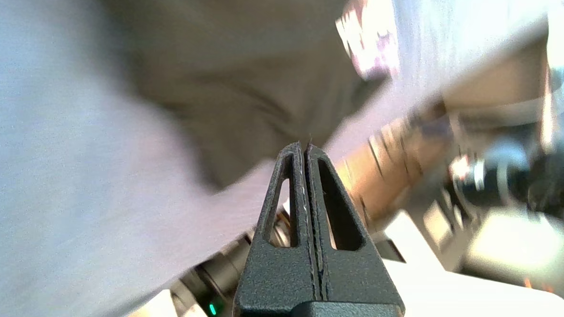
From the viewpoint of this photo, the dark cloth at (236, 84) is 22.4 cm away.
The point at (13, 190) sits 15.8 cm from the camera.
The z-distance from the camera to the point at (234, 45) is 21.4 cm.
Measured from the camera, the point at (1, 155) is 15.2 cm away.
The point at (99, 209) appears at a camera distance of 19.1 cm.
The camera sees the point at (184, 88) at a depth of 20.4 cm.
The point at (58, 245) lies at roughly 17.8 cm from the camera.
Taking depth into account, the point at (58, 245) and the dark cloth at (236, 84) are 15.3 cm apart.
